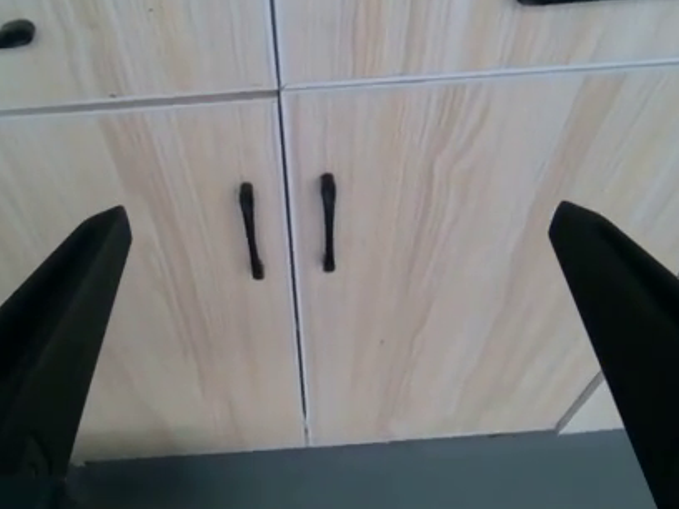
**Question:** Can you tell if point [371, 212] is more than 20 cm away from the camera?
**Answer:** Yes.

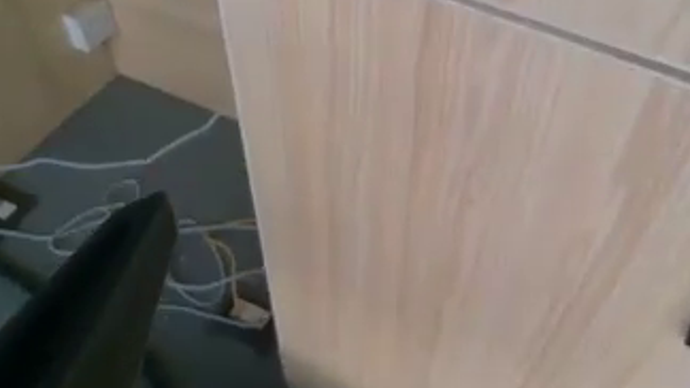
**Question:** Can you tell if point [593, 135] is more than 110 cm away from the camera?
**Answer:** No.

